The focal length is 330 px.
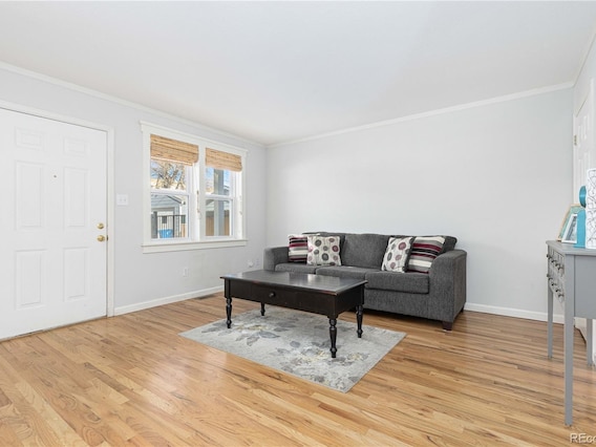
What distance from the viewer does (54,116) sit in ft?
10.3

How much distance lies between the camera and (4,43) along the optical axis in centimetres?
252

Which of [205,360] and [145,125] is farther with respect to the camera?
[145,125]

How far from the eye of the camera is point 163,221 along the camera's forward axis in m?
4.21

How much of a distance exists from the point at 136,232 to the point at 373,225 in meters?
2.96

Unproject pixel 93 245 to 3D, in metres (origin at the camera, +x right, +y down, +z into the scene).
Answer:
(-2.12, 0.22, 3.44)

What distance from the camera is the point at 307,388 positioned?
2000 mm

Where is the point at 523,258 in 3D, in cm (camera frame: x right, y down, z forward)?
(237, 37, 343)

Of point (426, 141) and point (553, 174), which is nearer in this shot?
point (553, 174)

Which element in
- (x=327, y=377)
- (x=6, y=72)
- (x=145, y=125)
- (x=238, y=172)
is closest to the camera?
(x=327, y=377)

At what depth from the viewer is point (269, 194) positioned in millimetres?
5687

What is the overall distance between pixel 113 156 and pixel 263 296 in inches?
91.1

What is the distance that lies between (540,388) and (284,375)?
61.6 inches

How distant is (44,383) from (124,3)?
2424 millimetres

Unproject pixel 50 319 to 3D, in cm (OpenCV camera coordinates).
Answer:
(-234, 91, 314)

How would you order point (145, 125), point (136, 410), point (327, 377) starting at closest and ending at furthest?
point (136, 410), point (327, 377), point (145, 125)

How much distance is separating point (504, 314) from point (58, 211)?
4670 millimetres

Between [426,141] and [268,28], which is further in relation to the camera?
[426,141]

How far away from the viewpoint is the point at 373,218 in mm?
4471

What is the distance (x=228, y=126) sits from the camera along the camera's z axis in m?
4.60

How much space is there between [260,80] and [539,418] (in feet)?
10.4

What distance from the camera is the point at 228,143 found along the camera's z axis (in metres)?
4.98

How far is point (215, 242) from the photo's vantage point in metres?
4.75
